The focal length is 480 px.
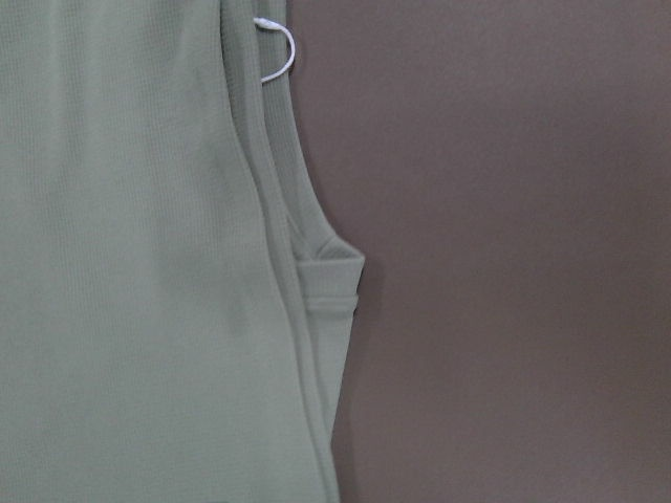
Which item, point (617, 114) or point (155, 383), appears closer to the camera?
point (617, 114)

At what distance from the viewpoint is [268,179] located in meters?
0.245

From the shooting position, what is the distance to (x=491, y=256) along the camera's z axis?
0.756ft

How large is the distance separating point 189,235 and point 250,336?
0.061 metres

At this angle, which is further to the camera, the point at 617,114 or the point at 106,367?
the point at 106,367

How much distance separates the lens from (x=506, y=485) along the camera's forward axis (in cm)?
23.4

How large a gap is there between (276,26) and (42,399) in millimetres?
241

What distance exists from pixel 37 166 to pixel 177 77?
9.6 cm

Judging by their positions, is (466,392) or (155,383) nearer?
(466,392)

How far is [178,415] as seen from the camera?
0.256 m

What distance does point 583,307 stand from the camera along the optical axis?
0.736 ft

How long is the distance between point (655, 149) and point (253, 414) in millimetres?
229

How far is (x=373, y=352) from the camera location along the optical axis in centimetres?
24.2

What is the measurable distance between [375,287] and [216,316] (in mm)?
83

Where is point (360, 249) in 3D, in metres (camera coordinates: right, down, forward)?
(0.012, 0.000, 0.241)

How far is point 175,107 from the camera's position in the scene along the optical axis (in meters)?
0.251

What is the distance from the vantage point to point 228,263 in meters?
0.249

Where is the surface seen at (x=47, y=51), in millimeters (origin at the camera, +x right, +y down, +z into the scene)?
(-158, -108, 264)

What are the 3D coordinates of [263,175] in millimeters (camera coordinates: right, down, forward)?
(-37, -38, 245)

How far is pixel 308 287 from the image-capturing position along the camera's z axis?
0.245 metres

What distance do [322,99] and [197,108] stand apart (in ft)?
0.213
